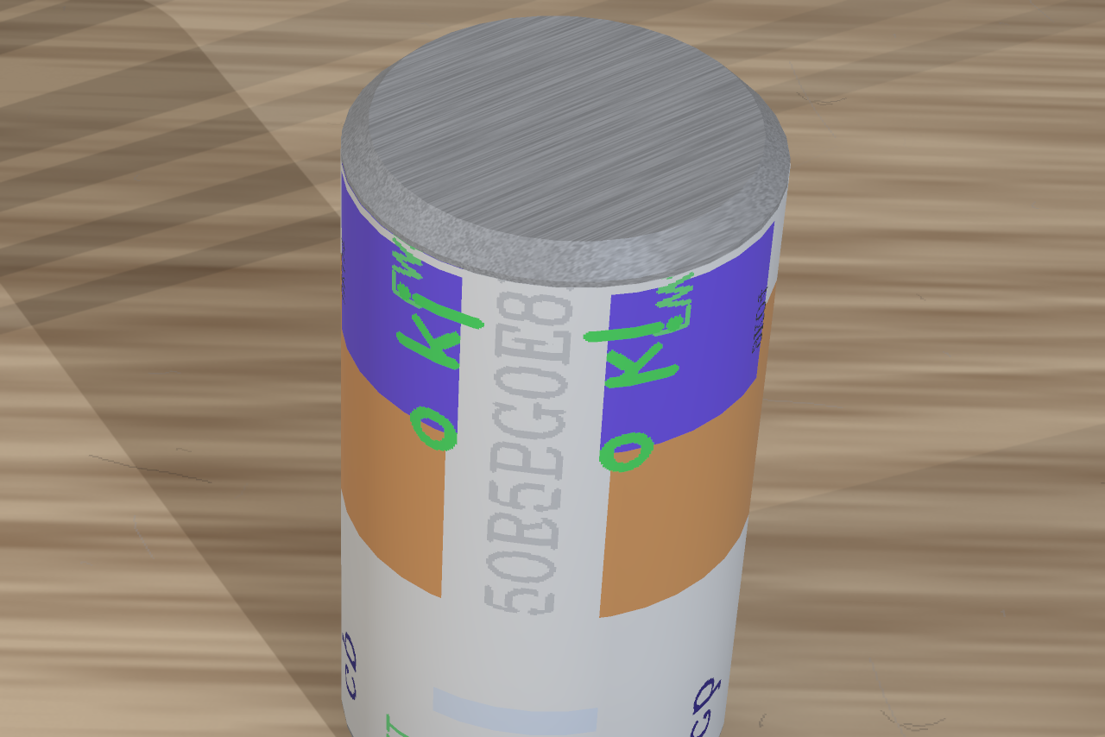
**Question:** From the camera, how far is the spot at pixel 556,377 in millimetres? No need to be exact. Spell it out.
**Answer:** four hundred six millimetres

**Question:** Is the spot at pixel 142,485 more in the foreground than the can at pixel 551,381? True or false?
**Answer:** false

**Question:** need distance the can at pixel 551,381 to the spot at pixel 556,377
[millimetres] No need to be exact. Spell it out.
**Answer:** one millimetre

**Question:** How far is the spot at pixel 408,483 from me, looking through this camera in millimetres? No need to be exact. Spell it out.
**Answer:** four hundred thirty millimetres

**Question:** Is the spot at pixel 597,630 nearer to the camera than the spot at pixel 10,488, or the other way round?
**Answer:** the spot at pixel 597,630

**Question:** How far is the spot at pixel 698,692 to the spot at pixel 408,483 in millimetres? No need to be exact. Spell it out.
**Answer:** sixty-seven millimetres

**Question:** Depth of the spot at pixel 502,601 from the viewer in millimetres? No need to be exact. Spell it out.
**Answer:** four hundred thirty-five millimetres

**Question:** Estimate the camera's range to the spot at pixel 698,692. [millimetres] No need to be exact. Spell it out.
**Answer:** four hundred sixty-four millimetres

